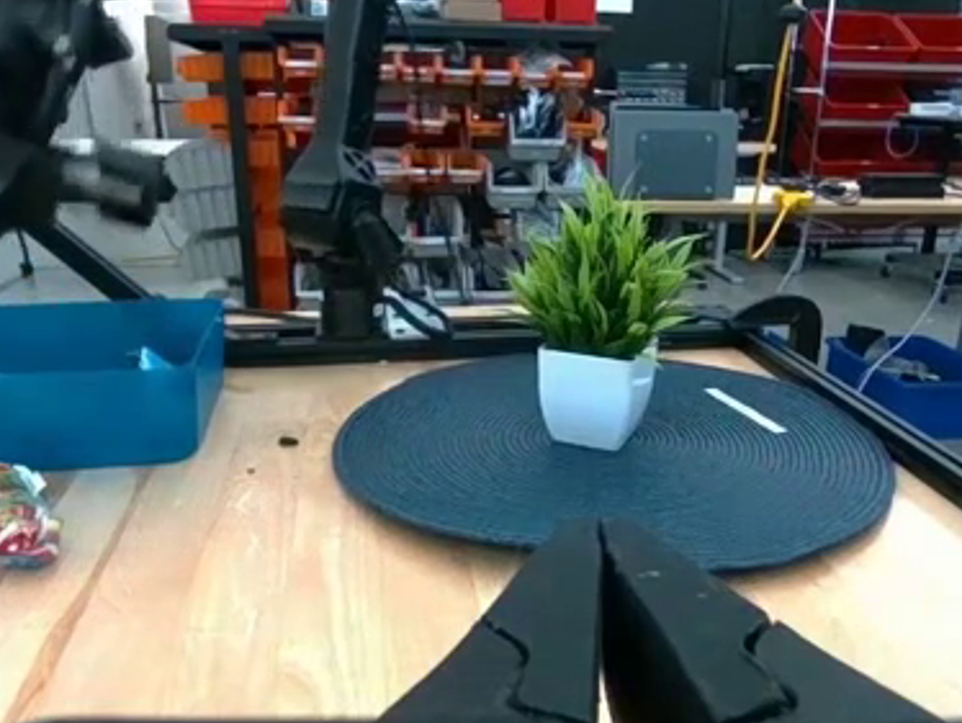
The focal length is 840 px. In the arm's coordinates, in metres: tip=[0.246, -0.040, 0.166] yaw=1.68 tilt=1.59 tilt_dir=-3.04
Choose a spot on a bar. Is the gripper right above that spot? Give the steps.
Bar: pixel (6, 510)
Going straight down, the gripper lands: below the image
Gap right in the image ≈ -0.285 m
Gap up in the image ≈ 0.310 m
Image right, in the arm's axes = (cos(yaw), sin(yaw)) = (cos(1.68), sin(1.68)) = (-0.109, 0.994)
Image up, in the arm's axes = (-sin(yaw), cos(yaw)) = (-0.994, -0.109)
Move = gap right · image right + gap up · image up = -0.285 · (-0.109, 0.994) + 0.310 · (-0.994, -0.109) = (-0.277, -0.317) m
Goal = tip + move = (0.246, -0.040) + (-0.277, -0.317) = (-0.031, -0.357) m
Length of the move = √((-0.277)² + (-0.317)²) = 0.421 m
Lined up (within 0.02 m)? 0.421 ≥ 0.02, so no
